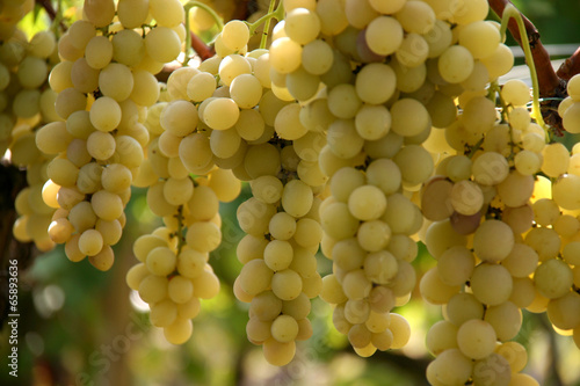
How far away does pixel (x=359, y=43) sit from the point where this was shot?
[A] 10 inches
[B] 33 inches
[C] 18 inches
[C] 18 inches
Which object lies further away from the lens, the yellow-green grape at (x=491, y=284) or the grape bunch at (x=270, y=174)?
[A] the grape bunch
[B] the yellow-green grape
[A] the grape bunch
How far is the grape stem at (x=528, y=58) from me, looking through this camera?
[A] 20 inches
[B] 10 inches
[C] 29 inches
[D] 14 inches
[A] 20 inches
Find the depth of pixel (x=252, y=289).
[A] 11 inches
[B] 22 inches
[B] 22 inches
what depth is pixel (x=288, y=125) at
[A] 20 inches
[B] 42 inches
[A] 20 inches
